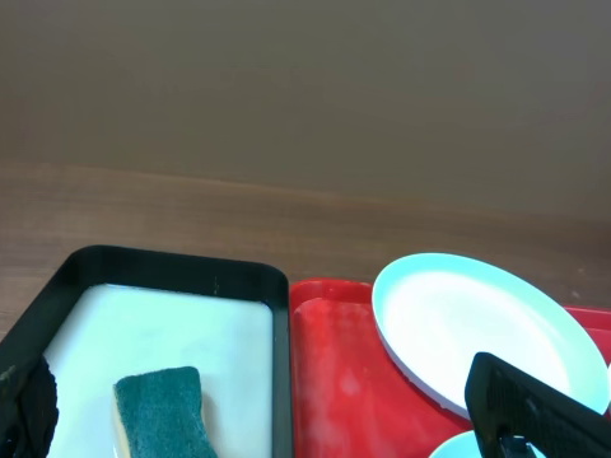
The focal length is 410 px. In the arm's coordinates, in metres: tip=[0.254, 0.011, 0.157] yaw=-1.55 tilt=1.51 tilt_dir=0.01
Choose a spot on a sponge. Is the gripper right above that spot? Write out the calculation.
Sponge: at (157, 396)
Spot straight below the gripper: below the picture
Gap right in the picture ≈ -0.047 m
Gap up in the picture ≈ 0.100 m
Picture right, in the arm's axes = (cos(yaw), sin(yaw)) = (cos(-1.55), sin(-1.55)) = (0.021, -1.000)
Picture up, in the arm's axes = (-sin(yaw), cos(yaw)) = (1.000, 0.021)
Move = gap right × picture right + gap up × picture up = -0.047 × (0.021, -1.000) + 0.100 × (1.000, 0.021) = (0.099, 0.049) m
Goal = tip + move = (0.254, 0.011) + (0.099, 0.049) = (0.353, 0.060) m
Distance to move = √(0.099² + 0.049²) = 0.110 m
Lined up (within 0.02 m)? 0.110 ≥ 0.02, so no
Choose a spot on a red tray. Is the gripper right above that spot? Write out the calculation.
Red tray: at (364, 414)
Spot straight below the gripper: below the picture
Gap right in the picture ≈ 0.093 m
Gap up in the picture ≈ 0.121 m
Picture right, in the arm's axes = (cos(yaw), sin(yaw)) = (cos(-1.55), sin(-1.55)) = (0.021, -1.000)
Picture up, in the arm's axes = (-sin(yaw), cos(yaw)) = (1.000, 0.021)
Move = gap right × picture right + gap up × picture up = 0.093 × (0.021, -1.000) + 0.121 × (1.000, 0.021) = (0.123, -0.090) m
Goal = tip + move = (0.254, 0.011) + (0.123, -0.090) = (0.377, -0.079) m
Distance to move = √(0.123² + (-0.090)²) = 0.152 m
Lined up (within 0.02 m)? 0.152 ≥ 0.02, so no
